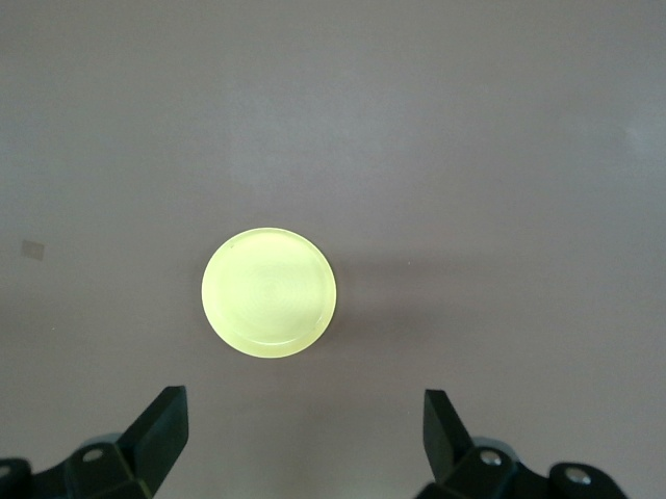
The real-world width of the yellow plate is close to 18.8 cm.
